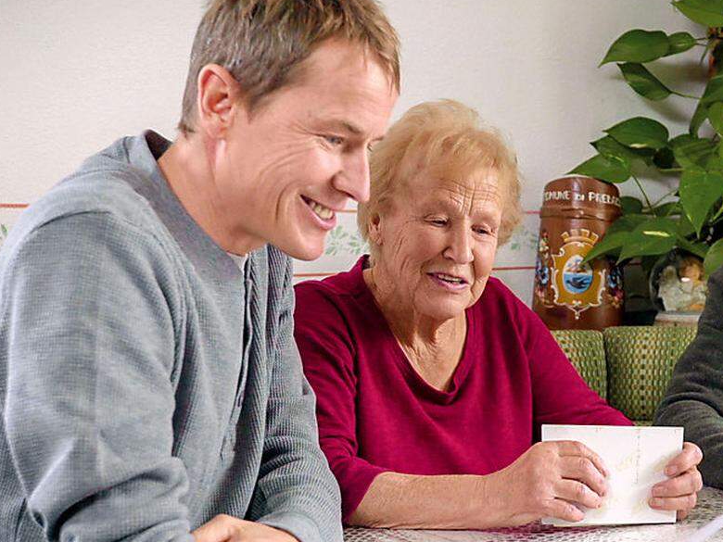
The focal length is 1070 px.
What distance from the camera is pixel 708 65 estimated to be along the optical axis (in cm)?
339

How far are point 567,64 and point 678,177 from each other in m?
0.52

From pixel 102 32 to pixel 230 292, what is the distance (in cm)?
168

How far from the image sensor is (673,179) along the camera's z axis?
3.39 meters

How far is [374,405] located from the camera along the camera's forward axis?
170cm

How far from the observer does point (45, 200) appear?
98 cm

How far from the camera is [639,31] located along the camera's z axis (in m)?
3.18

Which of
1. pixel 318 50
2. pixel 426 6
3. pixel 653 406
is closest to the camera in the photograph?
pixel 318 50

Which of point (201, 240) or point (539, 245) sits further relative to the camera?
point (539, 245)

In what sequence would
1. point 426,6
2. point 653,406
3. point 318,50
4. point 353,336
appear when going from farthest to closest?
1. point 426,6
2. point 653,406
3. point 353,336
4. point 318,50

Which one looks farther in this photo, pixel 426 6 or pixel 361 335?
pixel 426 6

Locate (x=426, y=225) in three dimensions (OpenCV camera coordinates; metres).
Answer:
(0.11, -0.07, 1.76)

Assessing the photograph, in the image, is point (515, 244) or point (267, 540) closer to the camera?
point (267, 540)

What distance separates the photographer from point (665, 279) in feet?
10.3

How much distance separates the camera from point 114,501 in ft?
2.90

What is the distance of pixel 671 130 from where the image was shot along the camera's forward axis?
3.39 meters

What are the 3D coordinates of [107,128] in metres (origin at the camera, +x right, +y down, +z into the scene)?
(-0.63, -0.35, 2.66)

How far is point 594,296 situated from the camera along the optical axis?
3.05 meters

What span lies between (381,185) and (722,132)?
1.66m

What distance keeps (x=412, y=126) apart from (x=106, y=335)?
984 millimetres

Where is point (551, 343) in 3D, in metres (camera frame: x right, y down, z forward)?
(0.35, 0.13, 1.96)

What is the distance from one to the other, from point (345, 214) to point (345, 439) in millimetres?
1361

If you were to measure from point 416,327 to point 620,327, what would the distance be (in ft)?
2.96
